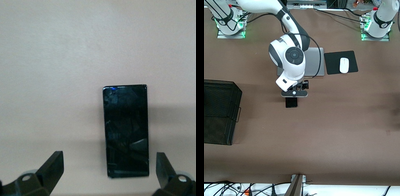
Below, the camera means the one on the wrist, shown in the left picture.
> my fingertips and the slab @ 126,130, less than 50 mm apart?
nope
